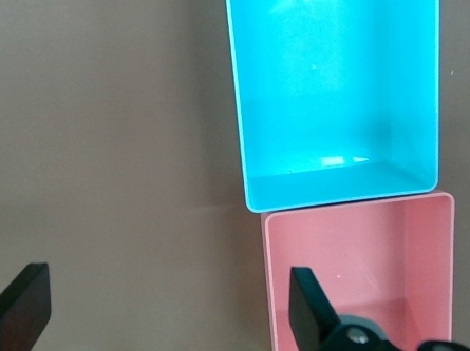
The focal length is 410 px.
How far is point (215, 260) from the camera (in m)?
0.62
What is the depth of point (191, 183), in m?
0.60
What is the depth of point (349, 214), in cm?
60.9
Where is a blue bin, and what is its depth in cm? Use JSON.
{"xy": [335, 4], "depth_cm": 55.3}
